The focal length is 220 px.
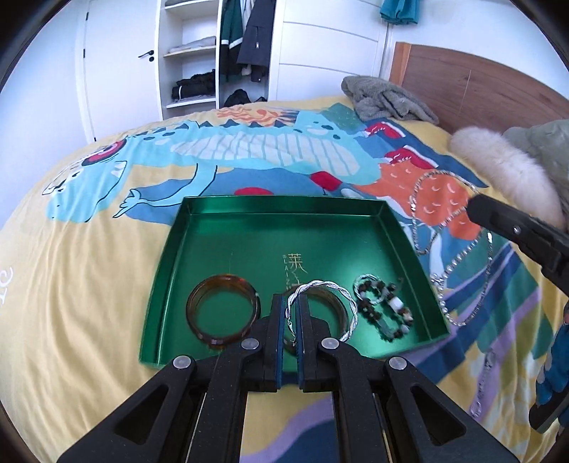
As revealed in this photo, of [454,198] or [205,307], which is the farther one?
[454,198]

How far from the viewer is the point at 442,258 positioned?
0.865 feet

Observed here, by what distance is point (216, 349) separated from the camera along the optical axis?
0.176 meters

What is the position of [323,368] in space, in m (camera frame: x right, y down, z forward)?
(0.012, 0.045, 0.069)

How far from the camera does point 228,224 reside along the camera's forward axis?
0.288m

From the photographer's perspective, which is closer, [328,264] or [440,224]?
[328,264]

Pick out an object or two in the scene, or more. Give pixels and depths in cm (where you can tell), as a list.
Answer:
- beaded bracelet (384, 306)
- green tray (285, 210): 30.8 cm
- silver chain necklace (459, 256)
- twisted silver bangle (331, 303)
- grey towel (384, 96): 55.2 cm
- amber bangle (222, 313)

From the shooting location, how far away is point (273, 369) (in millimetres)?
70

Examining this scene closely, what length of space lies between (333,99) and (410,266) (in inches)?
36.41

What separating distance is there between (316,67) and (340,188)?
1192mm

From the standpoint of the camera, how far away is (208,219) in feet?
0.955

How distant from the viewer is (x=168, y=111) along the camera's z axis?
3.619 ft

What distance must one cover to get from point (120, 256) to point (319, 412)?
298 millimetres

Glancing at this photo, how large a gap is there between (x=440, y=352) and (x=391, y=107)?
2.270 feet

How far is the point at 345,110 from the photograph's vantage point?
71.6 centimetres

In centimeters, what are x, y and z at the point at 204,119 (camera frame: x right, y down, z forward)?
(-30.4, -43.9, 65.0)

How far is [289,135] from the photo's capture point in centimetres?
53.1

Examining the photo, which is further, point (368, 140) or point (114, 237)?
point (368, 140)
